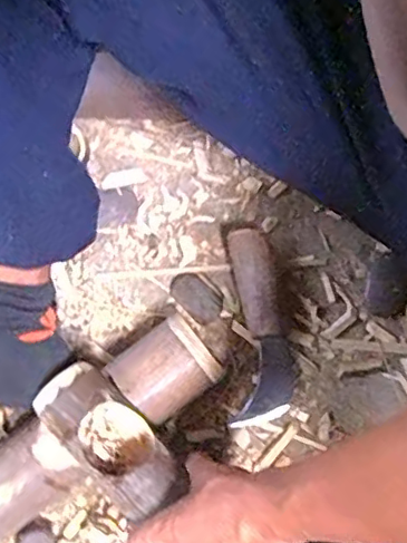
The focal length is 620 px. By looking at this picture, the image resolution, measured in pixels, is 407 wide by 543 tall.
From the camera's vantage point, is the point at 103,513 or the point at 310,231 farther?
the point at 310,231

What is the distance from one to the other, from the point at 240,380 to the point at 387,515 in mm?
323

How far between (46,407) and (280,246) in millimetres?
298

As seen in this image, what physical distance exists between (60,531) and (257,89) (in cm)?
44.9

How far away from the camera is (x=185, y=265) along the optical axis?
2.256 ft

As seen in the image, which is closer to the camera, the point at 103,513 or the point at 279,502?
the point at 279,502

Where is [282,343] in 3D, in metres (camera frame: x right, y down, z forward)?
(0.085, 0.078, 0.649)

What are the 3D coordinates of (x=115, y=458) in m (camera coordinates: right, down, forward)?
(-0.081, 0.174, 0.569)

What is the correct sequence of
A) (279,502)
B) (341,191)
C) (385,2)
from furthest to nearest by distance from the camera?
(341,191) → (279,502) → (385,2)

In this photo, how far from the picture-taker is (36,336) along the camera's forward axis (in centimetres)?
56.1

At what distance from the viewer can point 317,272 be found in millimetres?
674

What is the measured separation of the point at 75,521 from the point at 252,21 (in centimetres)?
47.5

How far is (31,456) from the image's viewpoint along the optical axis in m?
0.58

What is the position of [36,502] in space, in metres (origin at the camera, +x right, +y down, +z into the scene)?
(-0.159, 0.222, 0.591)

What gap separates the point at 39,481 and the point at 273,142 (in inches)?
14.51

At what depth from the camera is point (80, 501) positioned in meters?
0.62

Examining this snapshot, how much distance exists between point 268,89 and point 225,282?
256 millimetres

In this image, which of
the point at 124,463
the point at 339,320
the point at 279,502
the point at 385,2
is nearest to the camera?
the point at 385,2

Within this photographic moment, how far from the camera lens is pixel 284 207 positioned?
701mm

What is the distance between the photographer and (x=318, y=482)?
382 millimetres

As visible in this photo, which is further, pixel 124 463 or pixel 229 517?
pixel 124 463

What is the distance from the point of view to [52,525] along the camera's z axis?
60.4cm

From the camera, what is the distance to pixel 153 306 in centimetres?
67.8
